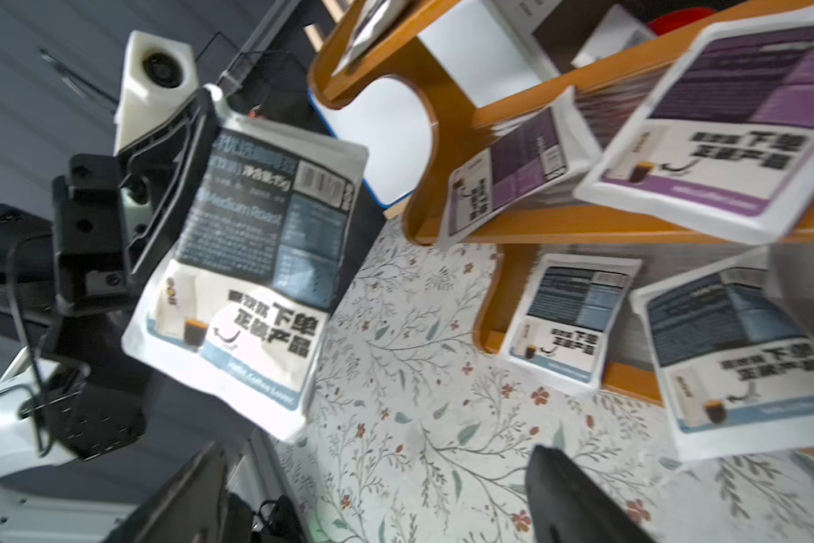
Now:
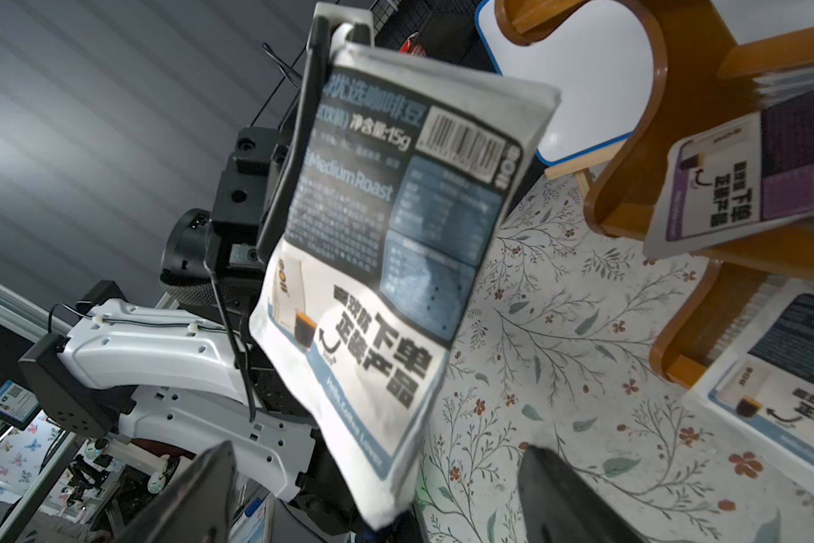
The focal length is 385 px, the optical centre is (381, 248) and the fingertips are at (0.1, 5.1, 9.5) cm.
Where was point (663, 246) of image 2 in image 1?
[448, 240]
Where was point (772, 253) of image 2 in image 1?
[513, 231]
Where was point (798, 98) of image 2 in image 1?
[504, 137]
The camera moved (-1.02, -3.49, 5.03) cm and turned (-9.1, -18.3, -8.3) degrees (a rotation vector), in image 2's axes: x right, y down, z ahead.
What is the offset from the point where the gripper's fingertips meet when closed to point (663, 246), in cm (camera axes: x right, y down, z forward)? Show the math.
Match in image 1: (448, 240)
Lens distortion: small
With the camera's turn undone = (448, 240) rotated by (9.1, 18.3, 8.3) degrees = (595, 194)
Shift in x = 595 - 663 = -68 px
Pixels from centre = 595 - 381 = 214 px
Depth = (focal length * move right - pixels from centre * move ahead) / shift = (385 * (-1.02) - 214 * 5.03) / (-68) = (-392.7 - 1076.42) / (-68) = -1469.12 / (-68) = 21.6 cm
Right of the camera = (x - centre x) * depth / focal length = (663 - 381) * 21.6 / 385 = 15.8 cm
Down from the camera = (y - centre y) * depth / focal length = (246 - 248) * 21.6 / 385 = -0.1 cm
Offset = (right, down, depth) - fingertips = (15.8, -0.1, 21.6) - (0.1, 5.1, 9.5) = (15.7, -5.2, 12.1) cm
Between the fingers? no
